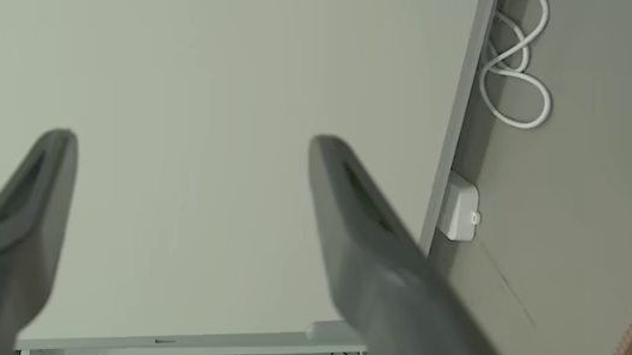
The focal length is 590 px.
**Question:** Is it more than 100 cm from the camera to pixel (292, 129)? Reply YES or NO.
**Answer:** NO

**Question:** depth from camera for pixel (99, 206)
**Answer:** The depth is 82.1 cm.

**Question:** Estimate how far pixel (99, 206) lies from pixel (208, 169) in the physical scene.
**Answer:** About 17.0 cm.

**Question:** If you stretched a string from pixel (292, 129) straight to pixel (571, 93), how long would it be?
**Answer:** Close to 34.4 cm.

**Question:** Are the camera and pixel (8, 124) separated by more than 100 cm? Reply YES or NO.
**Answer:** NO

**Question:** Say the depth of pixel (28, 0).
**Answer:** Close to 63.2 cm.

